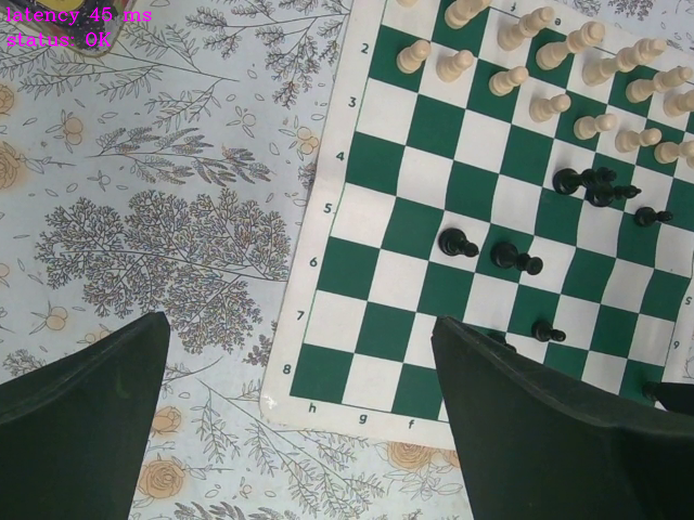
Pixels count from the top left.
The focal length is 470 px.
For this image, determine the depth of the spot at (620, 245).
37.6 cm
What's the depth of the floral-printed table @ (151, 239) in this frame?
28.4 cm
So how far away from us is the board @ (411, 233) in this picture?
32.9 cm
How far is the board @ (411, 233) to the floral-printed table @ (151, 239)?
17.3 cm
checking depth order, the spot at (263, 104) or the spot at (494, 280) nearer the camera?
the spot at (263, 104)
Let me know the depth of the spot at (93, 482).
9.1 cm
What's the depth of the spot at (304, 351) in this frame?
31.3 cm
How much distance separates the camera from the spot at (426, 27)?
32.5 cm
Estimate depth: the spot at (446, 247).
33.1 cm
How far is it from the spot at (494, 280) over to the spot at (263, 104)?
20.5 cm
